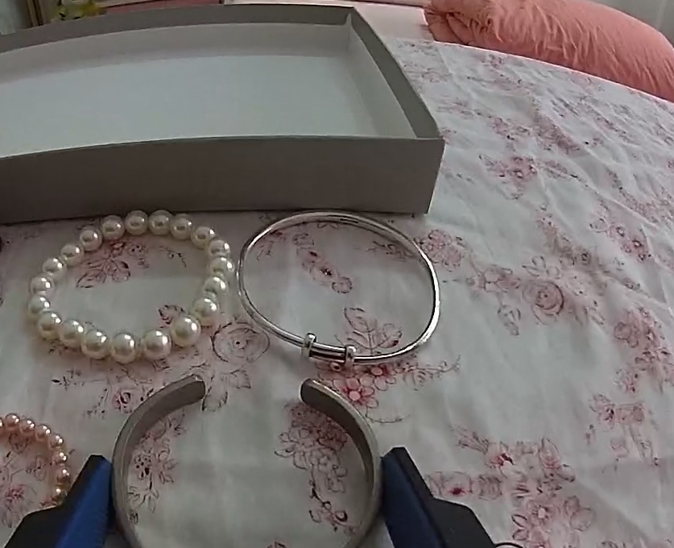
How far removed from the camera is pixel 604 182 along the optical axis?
0.824 ft

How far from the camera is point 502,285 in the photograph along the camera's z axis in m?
0.178

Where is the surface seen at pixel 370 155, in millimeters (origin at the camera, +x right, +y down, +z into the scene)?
(13, -43, 177)

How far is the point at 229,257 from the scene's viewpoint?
0.166 m

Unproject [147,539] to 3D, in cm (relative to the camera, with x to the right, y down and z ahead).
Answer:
(-4.4, 6.3, 10.1)

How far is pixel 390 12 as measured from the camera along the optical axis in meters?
1.462

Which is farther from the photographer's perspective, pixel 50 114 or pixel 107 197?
pixel 50 114

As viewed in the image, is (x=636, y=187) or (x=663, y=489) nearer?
(x=663, y=489)

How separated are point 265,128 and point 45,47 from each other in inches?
8.19

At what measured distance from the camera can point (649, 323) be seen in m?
0.175

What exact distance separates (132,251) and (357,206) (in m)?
0.087

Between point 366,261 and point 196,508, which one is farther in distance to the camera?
point 366,261

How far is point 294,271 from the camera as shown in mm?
170

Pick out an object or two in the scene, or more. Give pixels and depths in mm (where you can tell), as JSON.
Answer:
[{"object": "empty grey tray", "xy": [121, 190], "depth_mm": 172}, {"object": "white pearl bracelet", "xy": [130, 341]}, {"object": "thin silver bangle", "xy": [426, 295]}]

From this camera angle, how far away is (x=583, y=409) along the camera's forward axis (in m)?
0.143

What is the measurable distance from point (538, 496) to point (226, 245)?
128 millimetres

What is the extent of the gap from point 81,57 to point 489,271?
12.18 inches

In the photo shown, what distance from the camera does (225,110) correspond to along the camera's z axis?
25.1cm
